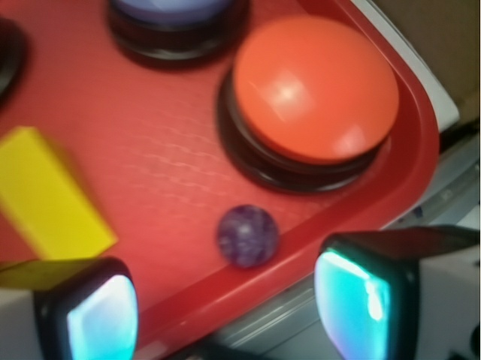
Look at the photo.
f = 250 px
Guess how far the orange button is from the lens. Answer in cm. ~10.0 cm
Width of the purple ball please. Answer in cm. ~2.5 cm
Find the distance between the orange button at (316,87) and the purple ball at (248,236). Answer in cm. ~6.6 cm
